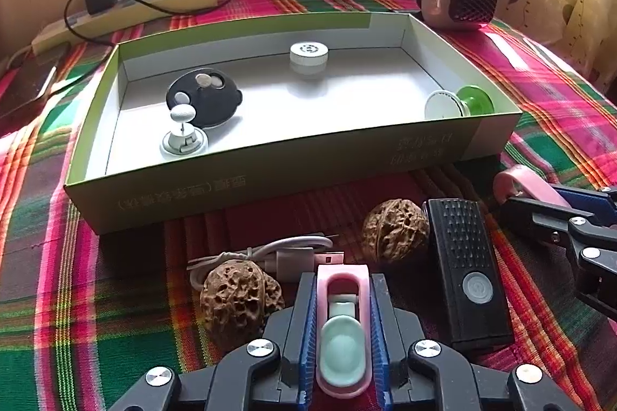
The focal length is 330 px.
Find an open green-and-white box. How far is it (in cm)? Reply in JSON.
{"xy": [288, 168], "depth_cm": 14.2}
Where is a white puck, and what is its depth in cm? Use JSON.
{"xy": [308, 54], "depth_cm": 21.3}
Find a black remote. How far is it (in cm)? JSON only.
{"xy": [465, 265], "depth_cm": 11.8}
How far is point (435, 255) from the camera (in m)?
0.123
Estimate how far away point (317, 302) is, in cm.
10.5
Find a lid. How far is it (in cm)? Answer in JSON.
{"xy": [514, 178], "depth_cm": 15.6}
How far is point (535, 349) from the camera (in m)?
0.118
